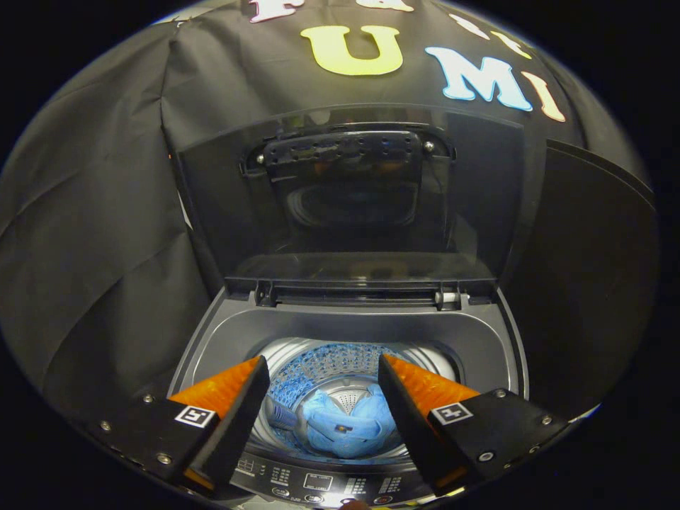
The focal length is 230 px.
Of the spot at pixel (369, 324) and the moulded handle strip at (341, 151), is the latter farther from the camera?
no
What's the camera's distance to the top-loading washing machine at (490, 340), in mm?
Somewhere near 203 millimeters.
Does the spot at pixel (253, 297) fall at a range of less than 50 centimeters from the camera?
yes
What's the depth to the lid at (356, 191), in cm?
The camera is 21.7 centimeters from the lid at (356, 191).
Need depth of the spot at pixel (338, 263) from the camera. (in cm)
The spot at pixel (338, 263) sits about 27.2 centimeters away.
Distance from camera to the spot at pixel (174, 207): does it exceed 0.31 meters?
yes
